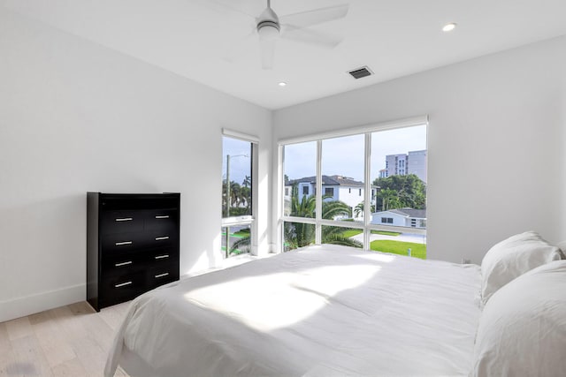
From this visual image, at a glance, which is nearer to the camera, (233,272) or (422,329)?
(422,329)

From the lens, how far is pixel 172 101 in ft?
10.8

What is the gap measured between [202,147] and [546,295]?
11.7 ft

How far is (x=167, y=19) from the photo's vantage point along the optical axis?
7.23 feet

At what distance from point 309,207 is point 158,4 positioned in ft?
10.8

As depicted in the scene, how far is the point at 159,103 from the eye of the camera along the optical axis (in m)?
3.17

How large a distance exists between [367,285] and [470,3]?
2306mm

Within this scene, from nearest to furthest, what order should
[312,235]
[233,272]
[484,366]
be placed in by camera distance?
[484,366], [233,272], [312,235]

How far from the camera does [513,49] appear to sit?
261 centimetres

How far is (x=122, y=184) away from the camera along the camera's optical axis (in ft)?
9.37

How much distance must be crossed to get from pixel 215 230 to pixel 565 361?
11.9 feet

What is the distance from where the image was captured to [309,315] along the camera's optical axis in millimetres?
1122

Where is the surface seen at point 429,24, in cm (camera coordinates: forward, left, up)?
(224, -129, 145)

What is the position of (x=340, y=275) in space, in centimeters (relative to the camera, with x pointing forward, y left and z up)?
(165, -38, -57)

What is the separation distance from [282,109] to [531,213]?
3646 mm

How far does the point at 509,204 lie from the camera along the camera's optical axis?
261 cm

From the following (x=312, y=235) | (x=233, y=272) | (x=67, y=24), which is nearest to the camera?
(x=233, y=272)

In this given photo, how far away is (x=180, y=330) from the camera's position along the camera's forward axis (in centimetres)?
108

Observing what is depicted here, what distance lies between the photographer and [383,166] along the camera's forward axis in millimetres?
3520

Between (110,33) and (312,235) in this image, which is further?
(312,235)

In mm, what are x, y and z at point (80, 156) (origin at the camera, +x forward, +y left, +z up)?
(2562, 2051, 322)

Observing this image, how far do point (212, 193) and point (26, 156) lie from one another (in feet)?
6.50

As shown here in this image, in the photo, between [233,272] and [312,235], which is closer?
[233,272]
